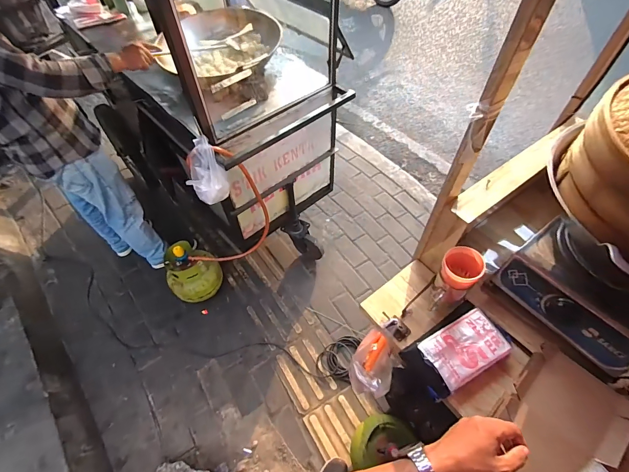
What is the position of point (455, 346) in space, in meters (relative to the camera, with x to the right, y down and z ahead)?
(0.282, 0.223, 0.640)

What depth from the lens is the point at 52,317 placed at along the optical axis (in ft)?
4.959

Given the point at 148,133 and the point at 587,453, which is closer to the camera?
the point at 587,453

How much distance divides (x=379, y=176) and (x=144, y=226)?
1.381 m

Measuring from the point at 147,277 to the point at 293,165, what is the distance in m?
0.960

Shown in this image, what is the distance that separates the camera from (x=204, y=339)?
151.4cm

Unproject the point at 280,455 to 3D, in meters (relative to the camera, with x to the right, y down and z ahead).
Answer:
(-0.133, 0.866, 1.250)

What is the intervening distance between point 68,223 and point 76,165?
89.8 cm

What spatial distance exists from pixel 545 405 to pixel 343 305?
1.027 metres

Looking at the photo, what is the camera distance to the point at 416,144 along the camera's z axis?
8.118 ft

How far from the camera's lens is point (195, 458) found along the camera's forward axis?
1.245m

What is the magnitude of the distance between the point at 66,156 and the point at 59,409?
0.916 metres

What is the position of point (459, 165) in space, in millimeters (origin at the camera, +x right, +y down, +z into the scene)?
(256, -125, 571)

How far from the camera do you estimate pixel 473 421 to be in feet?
1.513

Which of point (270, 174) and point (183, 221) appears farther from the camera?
point (183, 221)

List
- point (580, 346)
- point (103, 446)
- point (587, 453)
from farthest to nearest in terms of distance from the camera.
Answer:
point (103, 446)
point (580, 346)
point (587, 453)

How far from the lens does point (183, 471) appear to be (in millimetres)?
1173

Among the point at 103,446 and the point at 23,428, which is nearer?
the point at 23,428

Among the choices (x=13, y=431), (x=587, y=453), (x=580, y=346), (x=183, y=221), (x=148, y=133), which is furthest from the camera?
(x=183, y=221)

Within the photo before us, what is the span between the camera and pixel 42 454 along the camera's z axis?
42.28 inches

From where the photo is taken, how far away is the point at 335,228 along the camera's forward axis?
184.4cm

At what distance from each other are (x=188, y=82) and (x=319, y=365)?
118.9 centimetres

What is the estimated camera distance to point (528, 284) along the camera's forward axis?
66.9 cm
